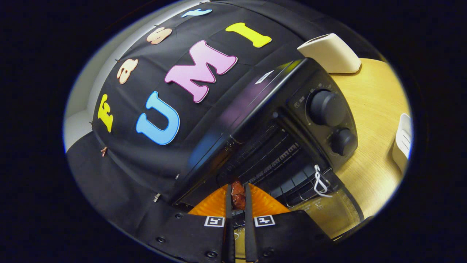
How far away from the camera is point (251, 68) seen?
55.2cm

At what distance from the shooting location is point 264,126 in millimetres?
95

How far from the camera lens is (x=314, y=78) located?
0.073 metres

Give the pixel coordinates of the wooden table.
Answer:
(368, 109)

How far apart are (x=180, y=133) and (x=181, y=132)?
0.054 ft

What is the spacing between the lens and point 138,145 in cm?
63.8

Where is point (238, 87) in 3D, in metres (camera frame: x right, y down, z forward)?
(0.010, -0.300, 0.587)

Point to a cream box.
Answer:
(331,52)

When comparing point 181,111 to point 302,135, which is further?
point 181,111

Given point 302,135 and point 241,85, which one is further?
point 241,85

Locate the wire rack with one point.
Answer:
[288,189]

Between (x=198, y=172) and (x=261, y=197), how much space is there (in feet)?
0.231

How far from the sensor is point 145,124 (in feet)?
1.997

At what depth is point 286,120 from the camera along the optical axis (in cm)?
9.5

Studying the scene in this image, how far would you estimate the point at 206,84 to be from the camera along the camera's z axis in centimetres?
57.4

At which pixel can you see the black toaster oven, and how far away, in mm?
(263, 98), 88 mm

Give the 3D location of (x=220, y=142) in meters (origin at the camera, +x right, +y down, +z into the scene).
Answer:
(-0.014, 0.006, 0.106)

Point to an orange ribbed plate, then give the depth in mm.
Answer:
(268, 204), 84 mm

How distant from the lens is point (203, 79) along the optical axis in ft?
1.842

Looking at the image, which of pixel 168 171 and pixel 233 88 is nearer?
pixel 233 88

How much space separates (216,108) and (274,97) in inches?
22.66
